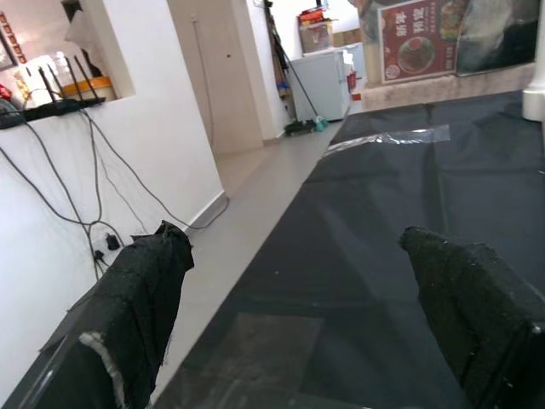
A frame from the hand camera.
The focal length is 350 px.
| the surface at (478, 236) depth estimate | 23.9 cm. |
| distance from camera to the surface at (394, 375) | 15.7 cm. |
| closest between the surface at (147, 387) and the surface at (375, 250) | The surface at (147, 387). |
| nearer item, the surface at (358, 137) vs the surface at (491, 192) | The surface at (491, 192). |
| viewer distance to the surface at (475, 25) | 81.3 cm. |
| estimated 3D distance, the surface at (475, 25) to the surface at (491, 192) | 72.8 cm. |
